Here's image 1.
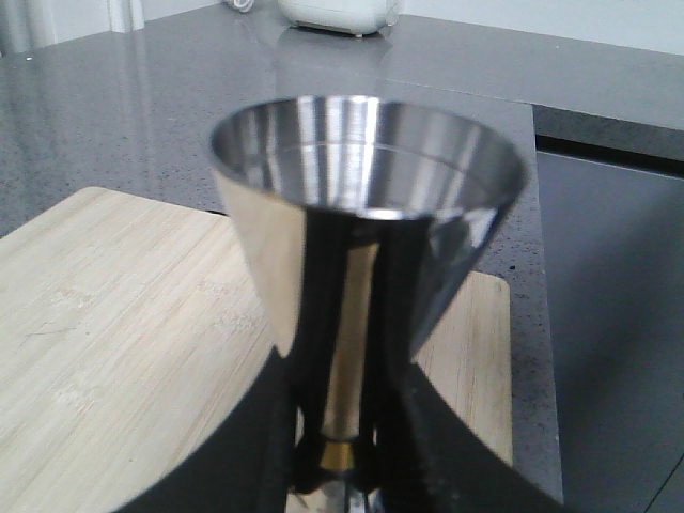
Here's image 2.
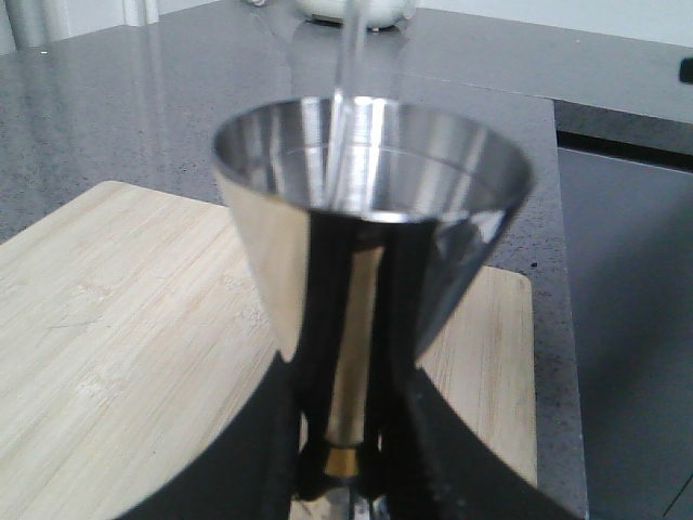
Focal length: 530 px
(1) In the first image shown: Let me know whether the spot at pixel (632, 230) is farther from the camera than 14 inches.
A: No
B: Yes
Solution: B
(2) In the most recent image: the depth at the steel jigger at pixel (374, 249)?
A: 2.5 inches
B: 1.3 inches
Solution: A
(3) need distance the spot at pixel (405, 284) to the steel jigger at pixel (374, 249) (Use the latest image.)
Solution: 0.3 inches.
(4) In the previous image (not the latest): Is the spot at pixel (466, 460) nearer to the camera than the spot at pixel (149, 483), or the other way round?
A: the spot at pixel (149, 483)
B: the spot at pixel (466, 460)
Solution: B
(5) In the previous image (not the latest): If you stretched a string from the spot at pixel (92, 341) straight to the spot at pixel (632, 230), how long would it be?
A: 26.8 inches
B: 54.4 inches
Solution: A
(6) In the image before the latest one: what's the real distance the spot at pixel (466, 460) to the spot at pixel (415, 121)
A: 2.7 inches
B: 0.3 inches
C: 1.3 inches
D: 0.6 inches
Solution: A
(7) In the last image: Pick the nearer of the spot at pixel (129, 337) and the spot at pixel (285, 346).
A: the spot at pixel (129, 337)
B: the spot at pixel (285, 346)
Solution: B
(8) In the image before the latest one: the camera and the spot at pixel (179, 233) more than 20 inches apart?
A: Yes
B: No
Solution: B
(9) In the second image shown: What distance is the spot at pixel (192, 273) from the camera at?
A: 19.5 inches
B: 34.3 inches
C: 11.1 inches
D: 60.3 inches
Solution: C
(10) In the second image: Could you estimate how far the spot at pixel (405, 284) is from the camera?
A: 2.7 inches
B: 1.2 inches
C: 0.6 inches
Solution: A
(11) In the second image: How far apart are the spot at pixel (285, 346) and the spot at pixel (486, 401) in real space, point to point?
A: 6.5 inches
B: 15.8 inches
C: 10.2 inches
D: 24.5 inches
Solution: A
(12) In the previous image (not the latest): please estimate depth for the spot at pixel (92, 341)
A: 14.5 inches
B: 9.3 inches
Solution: B
